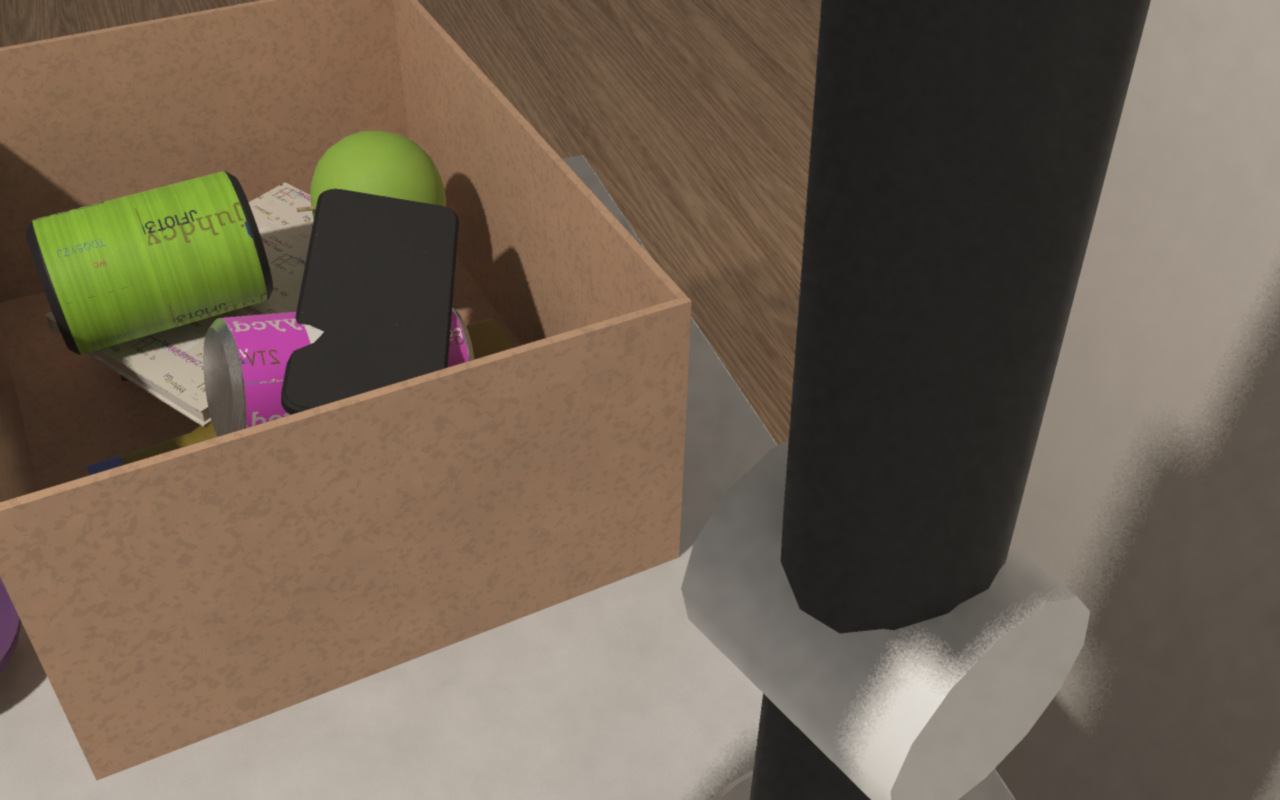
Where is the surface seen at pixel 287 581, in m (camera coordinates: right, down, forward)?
(-0.154, 0.079, 0.560)

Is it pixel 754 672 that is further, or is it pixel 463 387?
pixel 463 387

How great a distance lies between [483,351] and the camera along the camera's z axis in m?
0.719

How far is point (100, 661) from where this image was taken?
537 millimetres

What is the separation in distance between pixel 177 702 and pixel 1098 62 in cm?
48.3

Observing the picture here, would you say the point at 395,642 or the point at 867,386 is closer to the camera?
the point at 867,386

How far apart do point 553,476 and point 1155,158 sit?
0.422 meters

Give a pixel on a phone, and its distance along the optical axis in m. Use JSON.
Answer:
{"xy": [372, 297], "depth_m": 0.641}

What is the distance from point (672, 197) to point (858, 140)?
187.8 centimetres

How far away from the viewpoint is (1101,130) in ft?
0.853

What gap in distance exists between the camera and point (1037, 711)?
0.406m

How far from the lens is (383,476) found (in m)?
0.549

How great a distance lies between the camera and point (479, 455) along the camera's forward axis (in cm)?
56.9

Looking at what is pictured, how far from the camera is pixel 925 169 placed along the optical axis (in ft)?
0.851

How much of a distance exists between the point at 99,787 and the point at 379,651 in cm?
13.5

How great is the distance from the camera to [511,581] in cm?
63.1

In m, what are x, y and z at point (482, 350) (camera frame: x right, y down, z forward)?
(-0.089, -0.028, 0.720)

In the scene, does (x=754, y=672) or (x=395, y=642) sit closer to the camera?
(x=754, y=672)
